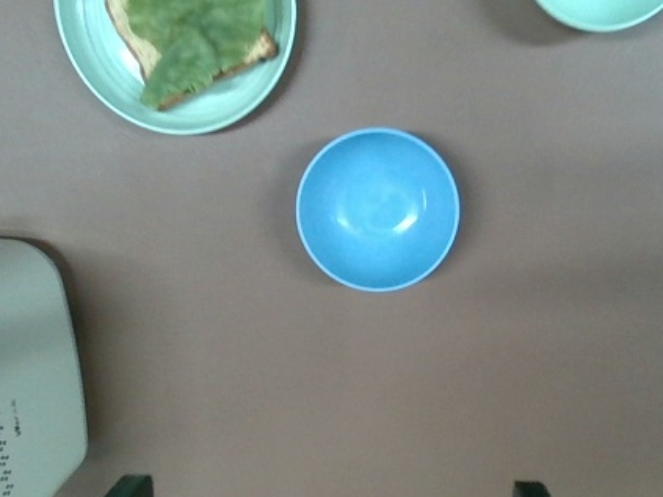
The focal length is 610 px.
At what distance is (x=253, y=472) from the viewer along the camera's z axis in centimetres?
62.6

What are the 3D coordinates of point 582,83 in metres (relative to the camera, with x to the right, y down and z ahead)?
(0.214, -0.140, 0.512)

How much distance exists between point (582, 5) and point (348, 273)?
0.943ft

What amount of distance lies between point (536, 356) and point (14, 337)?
0.458 m

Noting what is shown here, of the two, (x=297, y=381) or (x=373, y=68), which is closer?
(x=373, y=68)

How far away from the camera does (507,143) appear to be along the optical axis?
530 mm

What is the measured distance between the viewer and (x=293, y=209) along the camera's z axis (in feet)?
1.849

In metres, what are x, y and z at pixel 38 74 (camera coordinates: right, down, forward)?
(-0.257, -0.152, 0.559)

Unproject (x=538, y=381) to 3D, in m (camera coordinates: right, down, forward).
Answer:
(0.201, 0.129, 0.572)

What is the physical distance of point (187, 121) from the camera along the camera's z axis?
0.543m

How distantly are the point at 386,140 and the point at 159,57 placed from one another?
20.0 cm

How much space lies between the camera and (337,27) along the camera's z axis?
0.525 meters

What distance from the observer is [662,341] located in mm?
550

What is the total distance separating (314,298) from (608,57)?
0.334 m

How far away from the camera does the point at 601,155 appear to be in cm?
52.3

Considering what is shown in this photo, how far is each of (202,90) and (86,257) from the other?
19.6 centimetres

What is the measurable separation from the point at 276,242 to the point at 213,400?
0.177 meters

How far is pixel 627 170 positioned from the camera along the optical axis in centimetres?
52.2

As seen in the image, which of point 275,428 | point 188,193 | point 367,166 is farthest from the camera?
point 275,428

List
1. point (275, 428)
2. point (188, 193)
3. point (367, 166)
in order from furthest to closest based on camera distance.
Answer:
point (275, 428), point (188, 193), point (367, 166)

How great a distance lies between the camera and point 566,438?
58.1 cm

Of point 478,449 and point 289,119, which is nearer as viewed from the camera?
point 289,119

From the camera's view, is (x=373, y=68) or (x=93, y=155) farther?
(x=93, y=155)
